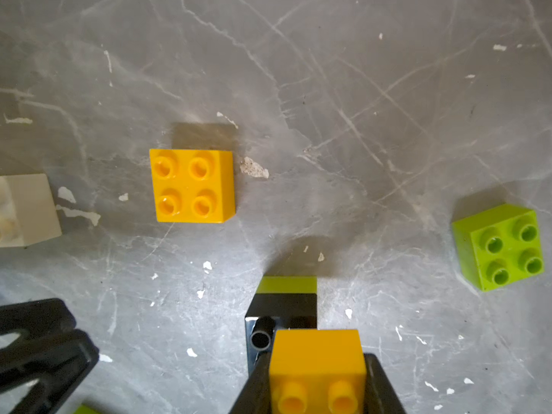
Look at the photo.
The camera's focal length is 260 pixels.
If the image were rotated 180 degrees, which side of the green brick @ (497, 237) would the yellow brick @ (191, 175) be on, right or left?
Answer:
right
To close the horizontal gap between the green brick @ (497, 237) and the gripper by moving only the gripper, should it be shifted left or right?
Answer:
right
